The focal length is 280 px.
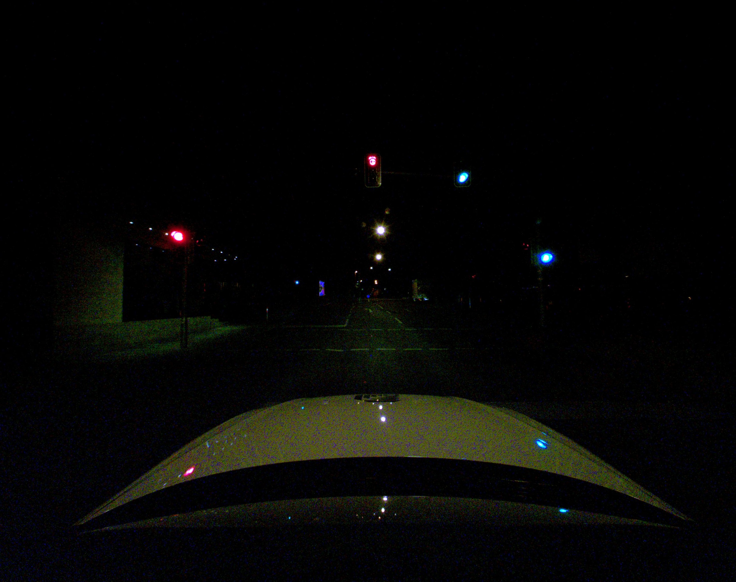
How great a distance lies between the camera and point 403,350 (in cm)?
723

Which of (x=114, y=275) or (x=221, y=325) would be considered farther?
(x=221, y=325)

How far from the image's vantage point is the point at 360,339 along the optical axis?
9.15 m

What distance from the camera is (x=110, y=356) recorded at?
6514 millimetres

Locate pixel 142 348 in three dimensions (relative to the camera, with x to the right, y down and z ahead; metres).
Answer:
(-6.19, 1.57, 7.38)

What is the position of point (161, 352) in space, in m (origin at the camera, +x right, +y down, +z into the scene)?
(-5.31, 1.56, 6.93)

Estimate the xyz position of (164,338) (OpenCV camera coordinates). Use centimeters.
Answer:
(-663, 153, 876)

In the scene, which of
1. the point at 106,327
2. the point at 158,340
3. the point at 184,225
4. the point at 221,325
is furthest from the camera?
the point at 221,325

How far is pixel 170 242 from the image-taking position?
8.94m

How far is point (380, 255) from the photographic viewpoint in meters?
49.0

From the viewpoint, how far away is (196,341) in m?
8.49

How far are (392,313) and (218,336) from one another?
12.1 m

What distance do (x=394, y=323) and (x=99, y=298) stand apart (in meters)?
10.2

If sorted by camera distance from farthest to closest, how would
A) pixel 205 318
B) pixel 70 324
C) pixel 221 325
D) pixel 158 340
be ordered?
pixel 221 325, pixel 205 318, pixel 158 340, pixel 70 324

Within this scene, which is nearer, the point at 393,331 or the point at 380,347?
the point at 380,347

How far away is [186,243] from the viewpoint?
7.63 m

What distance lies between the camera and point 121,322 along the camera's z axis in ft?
23.9

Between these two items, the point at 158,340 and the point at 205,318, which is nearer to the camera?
the point at 158,340

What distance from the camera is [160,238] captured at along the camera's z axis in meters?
8.29

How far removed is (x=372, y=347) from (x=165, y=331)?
6.74m

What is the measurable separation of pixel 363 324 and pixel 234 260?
21.2 ft

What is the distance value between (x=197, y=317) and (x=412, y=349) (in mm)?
8292

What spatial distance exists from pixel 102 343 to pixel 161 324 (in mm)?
1845
